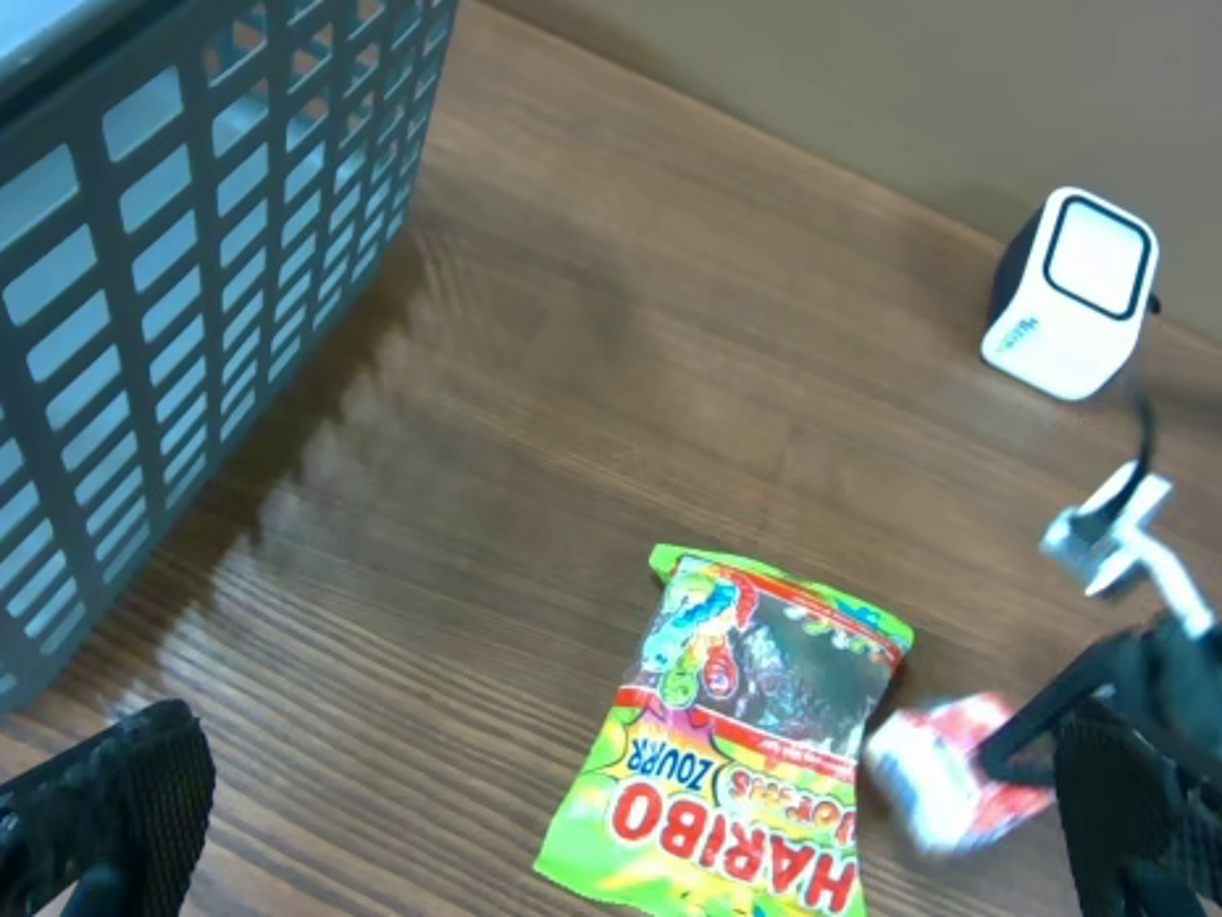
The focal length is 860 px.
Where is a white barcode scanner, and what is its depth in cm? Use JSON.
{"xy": [1076, 269], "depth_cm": 57.9}
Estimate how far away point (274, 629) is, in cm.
37.1
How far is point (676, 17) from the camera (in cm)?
64.6
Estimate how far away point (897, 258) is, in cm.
64.8
